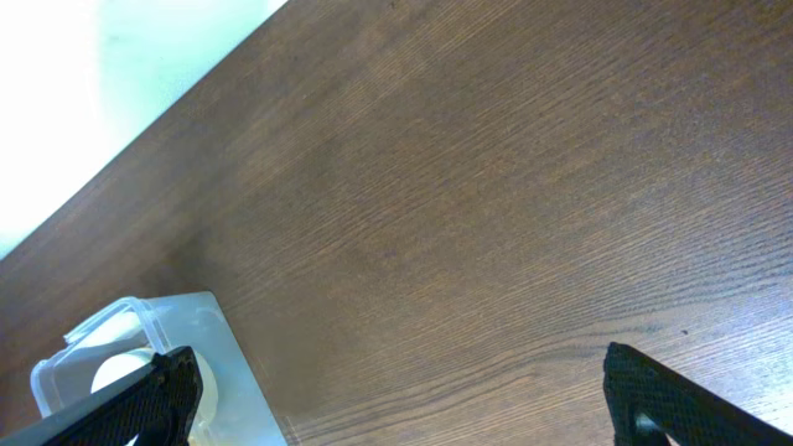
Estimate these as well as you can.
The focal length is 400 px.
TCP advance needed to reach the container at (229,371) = 9.2 inches.
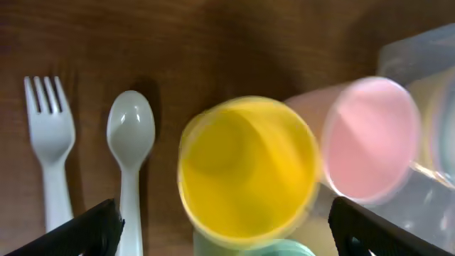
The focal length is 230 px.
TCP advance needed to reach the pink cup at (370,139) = 2.9 inches.
